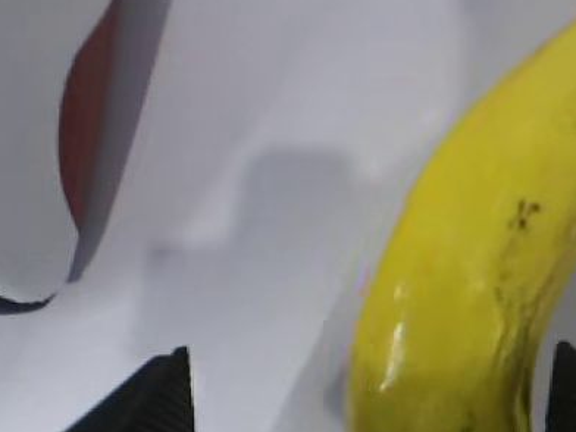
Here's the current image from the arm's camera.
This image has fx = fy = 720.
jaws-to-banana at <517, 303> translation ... 0.025 m right, 0.017 m up, 0.002 m forward
